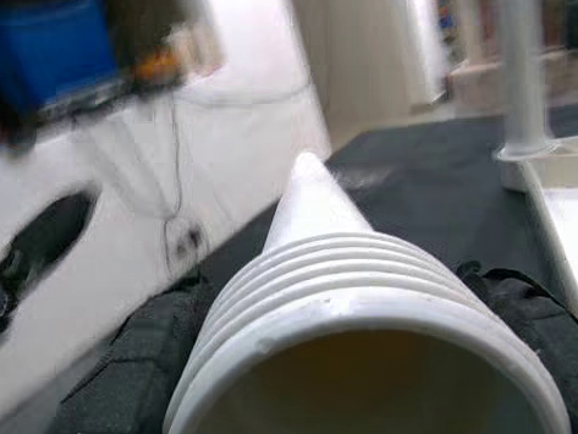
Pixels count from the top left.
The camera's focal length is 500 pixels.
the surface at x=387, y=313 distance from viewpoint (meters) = 0.054
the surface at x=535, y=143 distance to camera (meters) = 0.477
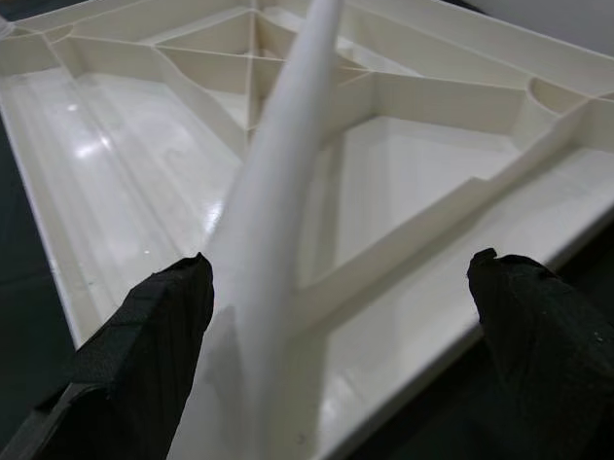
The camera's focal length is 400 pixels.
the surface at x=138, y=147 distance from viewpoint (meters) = 0.267
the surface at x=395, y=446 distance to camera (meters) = 0.143
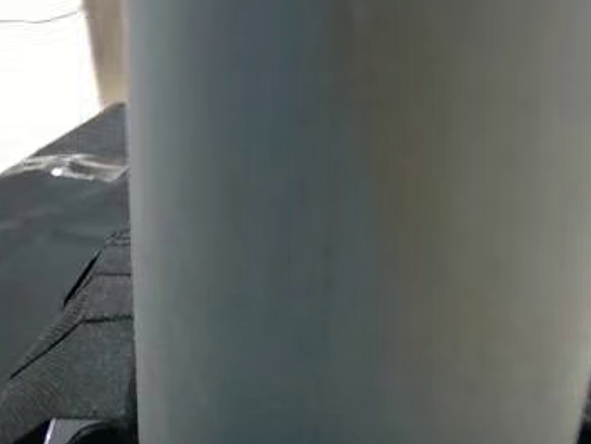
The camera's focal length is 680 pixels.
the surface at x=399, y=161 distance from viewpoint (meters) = 0.050
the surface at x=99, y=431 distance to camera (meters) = 0.063
